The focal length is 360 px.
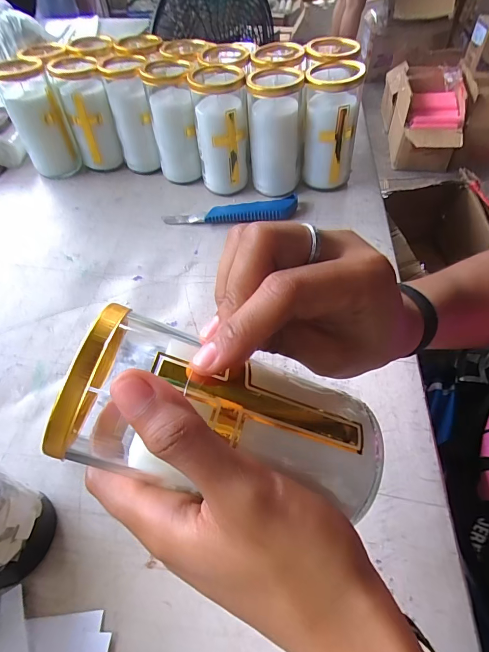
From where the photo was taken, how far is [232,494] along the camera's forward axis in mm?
118

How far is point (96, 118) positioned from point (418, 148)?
5.584 feet

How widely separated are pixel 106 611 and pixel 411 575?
0.198 meters

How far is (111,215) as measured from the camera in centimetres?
48.6

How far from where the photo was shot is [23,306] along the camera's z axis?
0.390 metres

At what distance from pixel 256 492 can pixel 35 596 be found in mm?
221

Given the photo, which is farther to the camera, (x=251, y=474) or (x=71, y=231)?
(x=71, y=231)

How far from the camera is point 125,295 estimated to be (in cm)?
40.1

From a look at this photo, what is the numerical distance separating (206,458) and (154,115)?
1.565 feet

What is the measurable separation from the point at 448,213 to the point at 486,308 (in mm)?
616

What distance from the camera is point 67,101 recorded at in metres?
0.479

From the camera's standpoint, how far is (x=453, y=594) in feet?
0.736

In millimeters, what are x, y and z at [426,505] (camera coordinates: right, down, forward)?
(131, 130, 256)

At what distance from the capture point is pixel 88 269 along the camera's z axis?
42.8cm

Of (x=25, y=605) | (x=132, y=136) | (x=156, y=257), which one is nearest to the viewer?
(x=25, y=605)

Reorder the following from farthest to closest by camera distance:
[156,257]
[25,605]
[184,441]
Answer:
[156,257] > [25,605] > [184,441]

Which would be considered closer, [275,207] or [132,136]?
[275,207]

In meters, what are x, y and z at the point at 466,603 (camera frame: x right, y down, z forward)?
(0.138, 0.172, 0.221)

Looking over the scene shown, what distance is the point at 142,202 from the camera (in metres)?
0.510

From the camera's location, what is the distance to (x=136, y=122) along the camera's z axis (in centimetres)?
49.3

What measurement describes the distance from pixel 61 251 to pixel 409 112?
1907 mm

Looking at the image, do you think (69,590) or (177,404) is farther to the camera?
(69,590)

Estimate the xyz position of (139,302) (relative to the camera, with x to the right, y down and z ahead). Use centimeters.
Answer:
(-11.6, -2.6, 39.3)
